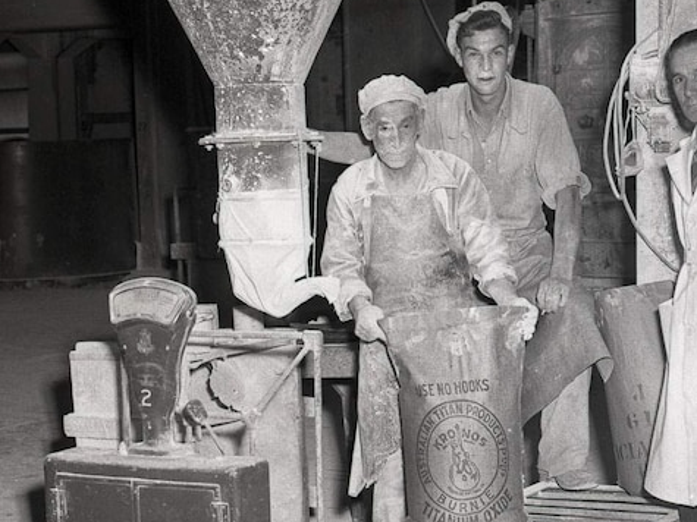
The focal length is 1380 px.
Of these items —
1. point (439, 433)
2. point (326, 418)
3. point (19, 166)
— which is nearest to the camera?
point (439, 433)

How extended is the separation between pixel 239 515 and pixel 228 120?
146cm

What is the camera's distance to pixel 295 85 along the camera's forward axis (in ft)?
15.3

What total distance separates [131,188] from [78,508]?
501 inches

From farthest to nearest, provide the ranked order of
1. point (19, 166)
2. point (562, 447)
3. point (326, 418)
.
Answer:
point (19, 166), point (326, 418), point (562, 447)

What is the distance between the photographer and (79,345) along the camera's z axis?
17.8 feet

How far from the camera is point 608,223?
833 centimetres

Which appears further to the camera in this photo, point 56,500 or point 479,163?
point 479,163

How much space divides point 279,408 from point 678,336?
146 centimetres

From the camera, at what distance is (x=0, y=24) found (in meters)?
15.8

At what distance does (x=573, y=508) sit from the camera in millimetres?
4666

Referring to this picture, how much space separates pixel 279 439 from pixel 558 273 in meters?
1.16

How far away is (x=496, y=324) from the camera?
13.6 feet

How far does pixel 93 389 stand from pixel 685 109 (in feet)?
8.20

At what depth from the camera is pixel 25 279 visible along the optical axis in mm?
15631

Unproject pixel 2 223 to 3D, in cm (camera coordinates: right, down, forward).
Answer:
(-384, -41, 1564)

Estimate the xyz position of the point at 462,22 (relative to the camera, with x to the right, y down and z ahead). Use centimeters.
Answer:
(42, -86, 499)

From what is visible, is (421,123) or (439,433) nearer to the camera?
(439,433)

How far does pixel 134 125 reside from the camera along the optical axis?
52.5ft

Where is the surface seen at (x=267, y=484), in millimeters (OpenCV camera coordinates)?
(-232, 646, 3988)

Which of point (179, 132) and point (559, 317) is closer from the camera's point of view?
point (559, 317)

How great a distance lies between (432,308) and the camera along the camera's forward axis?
472 cm

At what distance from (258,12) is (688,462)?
2021 mm
